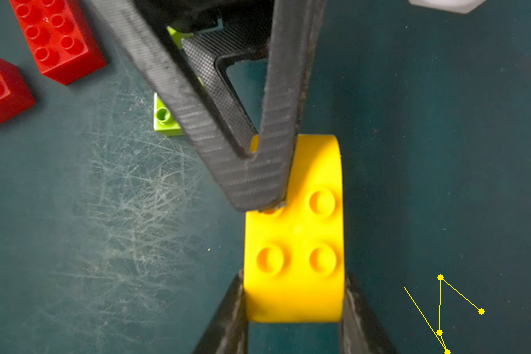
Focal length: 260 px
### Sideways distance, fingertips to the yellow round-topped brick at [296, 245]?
Something like 0.3 cm to the right.

